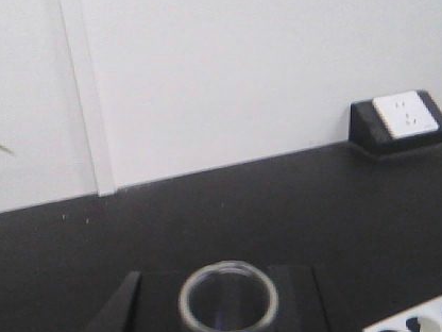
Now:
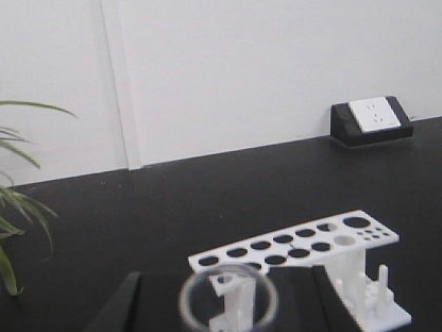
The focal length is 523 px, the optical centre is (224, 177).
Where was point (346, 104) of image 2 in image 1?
[370, 102]
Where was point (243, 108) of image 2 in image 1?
[244, 110]
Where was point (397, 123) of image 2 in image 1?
[434, 126]
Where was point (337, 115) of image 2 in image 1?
[359, 116]
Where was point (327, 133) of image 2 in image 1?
[346, 138]
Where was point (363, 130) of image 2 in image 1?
[394, 135]
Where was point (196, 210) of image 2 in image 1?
[194, 259]
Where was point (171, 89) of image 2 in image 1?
[151, 90]
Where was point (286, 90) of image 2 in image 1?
[296, 87]
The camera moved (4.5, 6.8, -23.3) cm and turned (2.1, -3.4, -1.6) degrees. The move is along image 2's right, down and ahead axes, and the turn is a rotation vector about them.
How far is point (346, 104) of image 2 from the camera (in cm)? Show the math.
Same point in image 1: (370, 102)
Lens distortion: small
With the camera's turn undone = (370, 102) rotated by (-2.1, 3.4, 1.6) degrees = (405, 125)
Parallax in x = 405 - 346 = 59 px
Pixels from centre = 405 - 224 = 181 px
Depth = (focal length · move right - pixels from centre · move ahead) / parallax = (523 · 4.5 - 181 · (-23.3)) / 59 = (2353.5 - (-4217.3)) / 59 = 6570.8 / 59 = 111.4 cm
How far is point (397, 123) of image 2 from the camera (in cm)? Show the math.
Same point in image 1: (434, 126)
Lens distortion: small
With the camera's turn undone = (434, 126) rotated by (-2.1, 3.4, 1.6) degrees = (471, 151)
Parallax in x = 471 - 397 = 74 px
Pixels from centre = 471 - 224 = 247 px
Depth = (focal length · move right - pixels from centre · move ahead) / parallax = (523 · 4.5 - 247 · (-23.3)) / 74 = (2353.5 - (-5755.1)) / 74 = 8108.6 / 74 = 109.6 cm
